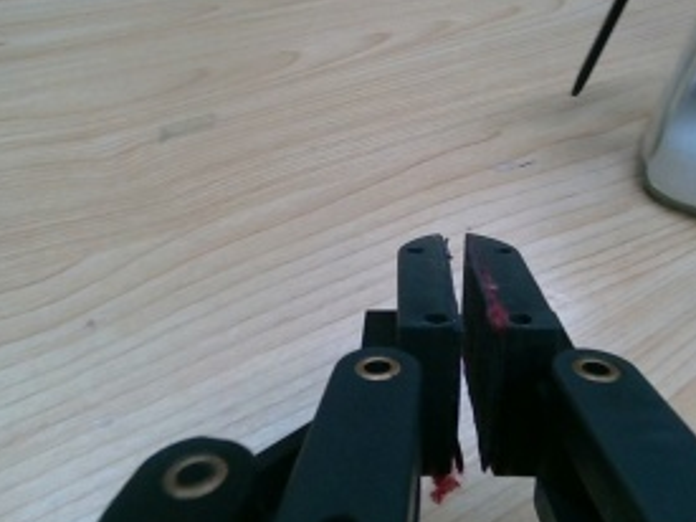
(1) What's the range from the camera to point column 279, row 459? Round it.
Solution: 0.07 meters
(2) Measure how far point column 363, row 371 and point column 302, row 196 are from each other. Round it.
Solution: 0.13 meters
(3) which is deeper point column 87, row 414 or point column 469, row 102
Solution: point column 469, row 102
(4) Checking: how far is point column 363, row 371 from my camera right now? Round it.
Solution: 0.07 meters
